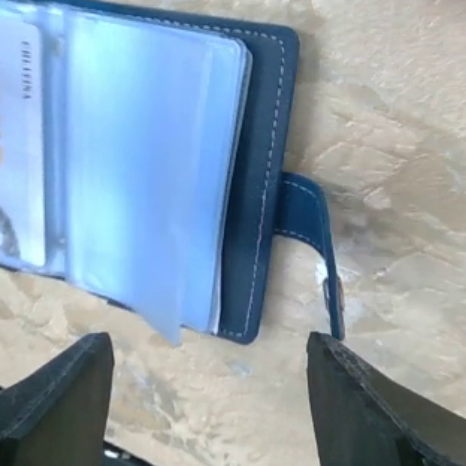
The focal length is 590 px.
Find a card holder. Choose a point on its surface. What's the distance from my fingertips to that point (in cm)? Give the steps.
Where the fingertips would meet: pixel (206, 347), depth ≈ 14.9 cm
Card holder: pixel (148, 256), depth ≈ 20.0 cm
Forward = object depth − fingertip depth = 20.0 − 14.9 = 5.1 cm
Right of the fingertips ≈ -2.0 cm
Down from the fingertips ≈ -2.5 cm
Distance = √(forward² + right² + down²) = √(5.1² + (-2.0)² + (-2.5)²) = 6.0 cm
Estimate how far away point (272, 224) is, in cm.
18.2
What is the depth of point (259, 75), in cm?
16.1
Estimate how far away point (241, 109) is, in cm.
16.7
